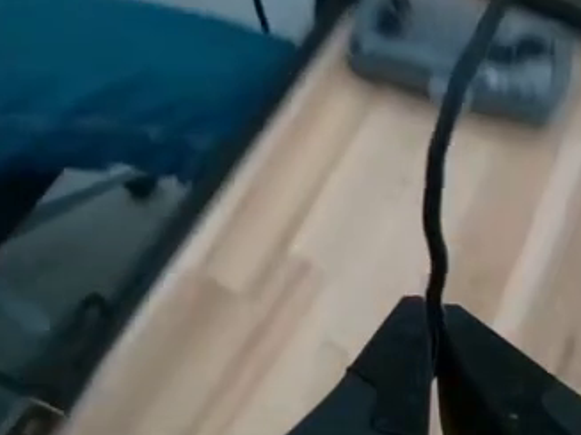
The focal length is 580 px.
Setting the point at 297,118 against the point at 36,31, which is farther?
the point at 36,31

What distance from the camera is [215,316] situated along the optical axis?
0.333 metres

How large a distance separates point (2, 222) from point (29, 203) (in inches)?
1.38

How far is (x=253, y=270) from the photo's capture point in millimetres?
345

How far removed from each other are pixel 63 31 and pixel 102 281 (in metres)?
0.623

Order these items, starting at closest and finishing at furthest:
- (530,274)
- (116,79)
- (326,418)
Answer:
1. (326,418)
2. (530,274)
3. (116,79)

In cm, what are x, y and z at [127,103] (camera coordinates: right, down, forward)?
(-13.9, -9.8, 52.7)

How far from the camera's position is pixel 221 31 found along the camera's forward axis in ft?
1.765

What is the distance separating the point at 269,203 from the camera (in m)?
0.364

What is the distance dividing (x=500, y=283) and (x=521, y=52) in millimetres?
166

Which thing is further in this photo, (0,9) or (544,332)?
(0,9)

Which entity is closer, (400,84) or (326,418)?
(326,418)

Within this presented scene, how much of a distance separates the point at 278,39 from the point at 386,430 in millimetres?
511

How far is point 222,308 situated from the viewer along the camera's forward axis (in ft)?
1.102

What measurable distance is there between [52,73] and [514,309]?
0.435 meters

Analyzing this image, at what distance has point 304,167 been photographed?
1.228 feet

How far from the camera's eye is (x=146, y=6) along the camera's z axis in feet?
1.824

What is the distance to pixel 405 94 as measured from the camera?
400 millimetres

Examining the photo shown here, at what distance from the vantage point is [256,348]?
1.068 ft

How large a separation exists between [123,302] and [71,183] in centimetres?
83.2

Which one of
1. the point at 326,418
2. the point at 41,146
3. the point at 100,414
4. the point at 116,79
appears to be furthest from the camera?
the point at 41,146

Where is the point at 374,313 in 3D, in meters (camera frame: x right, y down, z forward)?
(0.050, 0.056, 0.333)

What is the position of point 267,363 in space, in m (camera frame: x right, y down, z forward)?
(-0.012, 0.081, 0.322)
